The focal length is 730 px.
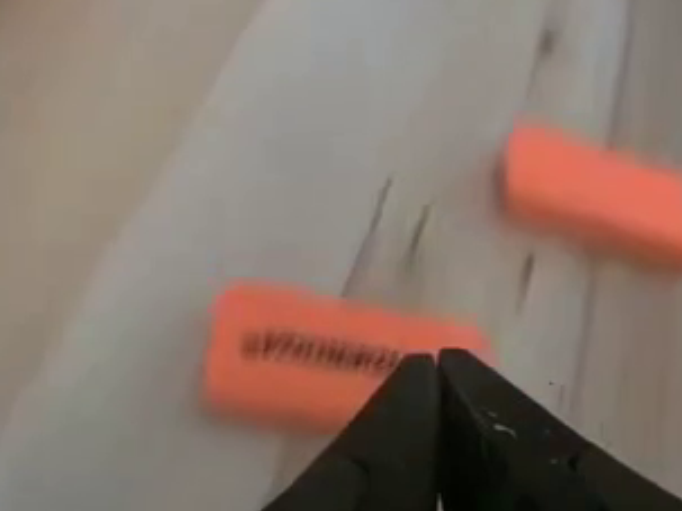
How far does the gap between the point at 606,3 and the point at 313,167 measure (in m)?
0.12

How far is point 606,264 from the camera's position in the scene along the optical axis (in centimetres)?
17.3

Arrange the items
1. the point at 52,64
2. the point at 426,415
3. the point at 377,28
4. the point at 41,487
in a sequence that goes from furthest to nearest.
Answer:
the point at 377,28
the point at 52,64
the point at 41,487
the point at 426,415

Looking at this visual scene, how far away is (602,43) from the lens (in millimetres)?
212

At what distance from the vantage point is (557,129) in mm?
189

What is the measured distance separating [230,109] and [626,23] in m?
0.13

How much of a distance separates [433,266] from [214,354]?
0.06 m

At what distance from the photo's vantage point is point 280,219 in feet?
0.50

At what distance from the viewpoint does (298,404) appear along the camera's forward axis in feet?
0.43

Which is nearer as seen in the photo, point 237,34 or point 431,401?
point 431,401

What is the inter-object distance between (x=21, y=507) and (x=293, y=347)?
0.05 meters

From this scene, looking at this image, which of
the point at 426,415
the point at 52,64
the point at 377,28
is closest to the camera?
the point at 426,415

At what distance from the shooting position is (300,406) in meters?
0.13

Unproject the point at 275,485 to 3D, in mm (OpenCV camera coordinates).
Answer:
(-11, 40, 127)

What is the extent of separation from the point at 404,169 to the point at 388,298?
0.03 meters

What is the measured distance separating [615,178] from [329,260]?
0.245 ft

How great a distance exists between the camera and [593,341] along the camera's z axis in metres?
0.16

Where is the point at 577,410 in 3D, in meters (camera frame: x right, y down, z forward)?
(0.050, 0.033, 0.152)

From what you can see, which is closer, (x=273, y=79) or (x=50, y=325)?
(x=50, y=325)

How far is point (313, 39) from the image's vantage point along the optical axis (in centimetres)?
17.8

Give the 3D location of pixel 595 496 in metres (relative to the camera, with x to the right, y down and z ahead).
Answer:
(0.022, 0.021, 0.063)

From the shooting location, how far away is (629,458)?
151 millimetres

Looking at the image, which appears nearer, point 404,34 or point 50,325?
point 50,325
